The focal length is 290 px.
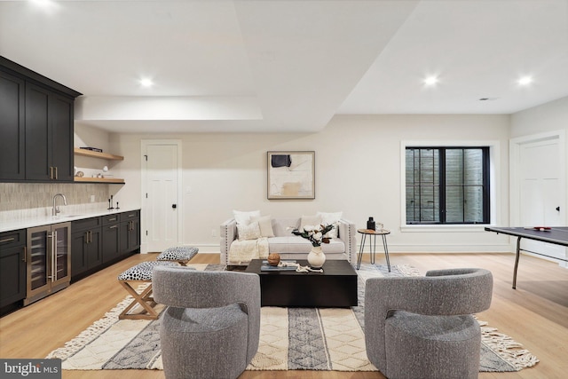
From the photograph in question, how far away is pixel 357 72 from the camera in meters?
2.68

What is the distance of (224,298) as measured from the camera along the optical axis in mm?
1685

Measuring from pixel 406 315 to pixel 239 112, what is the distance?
3611 millimetres

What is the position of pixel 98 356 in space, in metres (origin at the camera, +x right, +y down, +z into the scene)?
(-1.38, 1.25, 2.18)

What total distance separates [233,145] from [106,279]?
3015 mm

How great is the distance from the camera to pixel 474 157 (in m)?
5.75

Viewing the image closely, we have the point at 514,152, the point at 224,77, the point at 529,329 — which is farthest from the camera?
the point at 514,152

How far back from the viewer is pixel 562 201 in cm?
458

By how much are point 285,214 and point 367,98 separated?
8.21 feet

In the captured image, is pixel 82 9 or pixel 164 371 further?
pixel 82 9

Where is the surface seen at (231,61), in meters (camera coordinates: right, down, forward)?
(-0.57, -1.38, 3.14)

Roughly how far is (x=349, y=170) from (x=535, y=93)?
298 centimetres

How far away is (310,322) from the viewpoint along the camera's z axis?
8.93ft

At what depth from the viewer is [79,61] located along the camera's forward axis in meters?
3.15

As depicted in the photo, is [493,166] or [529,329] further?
[493,166]

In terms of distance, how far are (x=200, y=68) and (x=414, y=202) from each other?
14.9 ft

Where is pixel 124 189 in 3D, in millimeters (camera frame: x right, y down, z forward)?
(-3055, 0, 5578)

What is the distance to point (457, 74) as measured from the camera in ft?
11.7

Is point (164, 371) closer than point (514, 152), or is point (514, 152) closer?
point (164, 371)

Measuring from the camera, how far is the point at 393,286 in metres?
1.70

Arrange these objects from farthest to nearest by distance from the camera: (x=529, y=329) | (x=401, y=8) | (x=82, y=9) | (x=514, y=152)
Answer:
(x=514, y=152) > (x=529, y=329) > (x=82, y=9) > (x=401, y=8)

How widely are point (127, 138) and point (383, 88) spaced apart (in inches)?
184

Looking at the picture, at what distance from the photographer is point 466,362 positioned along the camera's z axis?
5.29 ft
